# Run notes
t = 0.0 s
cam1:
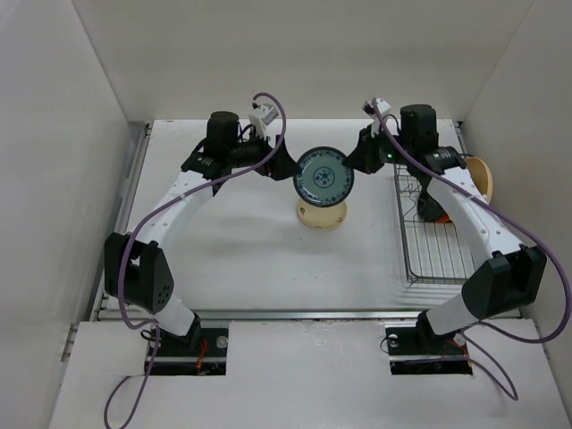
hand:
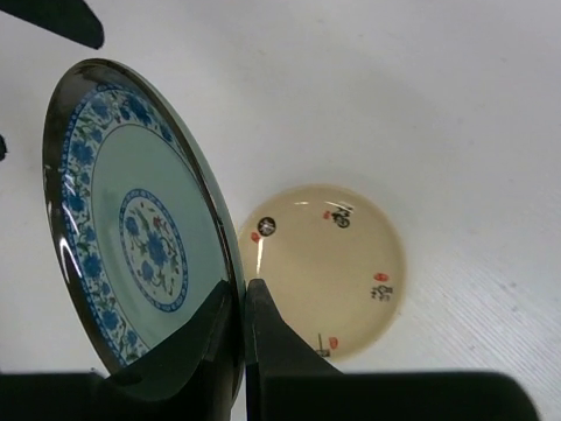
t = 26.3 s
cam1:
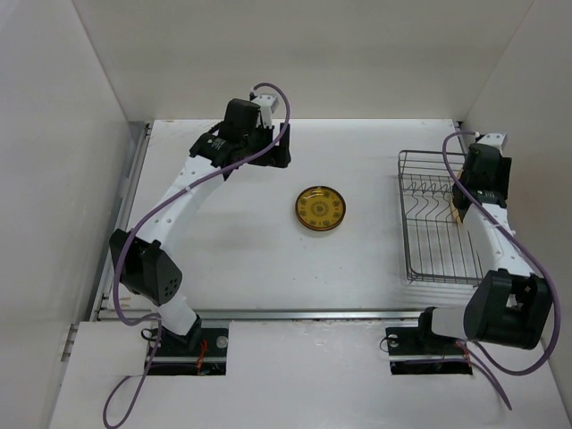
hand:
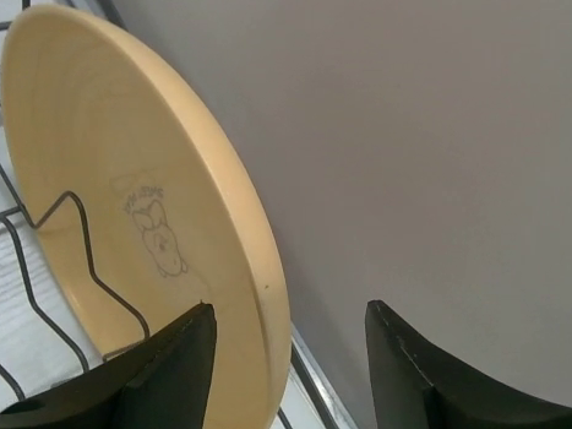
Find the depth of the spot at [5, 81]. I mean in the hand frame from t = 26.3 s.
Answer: approximately 23.3 cm
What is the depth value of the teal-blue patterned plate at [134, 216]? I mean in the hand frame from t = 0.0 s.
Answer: approximately 19.8 cm
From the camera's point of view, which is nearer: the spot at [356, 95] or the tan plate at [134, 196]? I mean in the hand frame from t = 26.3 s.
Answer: the tan plate at [134, 196]
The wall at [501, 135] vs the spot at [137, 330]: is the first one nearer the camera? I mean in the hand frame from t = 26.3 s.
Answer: yes
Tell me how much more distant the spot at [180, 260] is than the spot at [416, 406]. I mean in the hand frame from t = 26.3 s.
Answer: approximately 14.4 cm
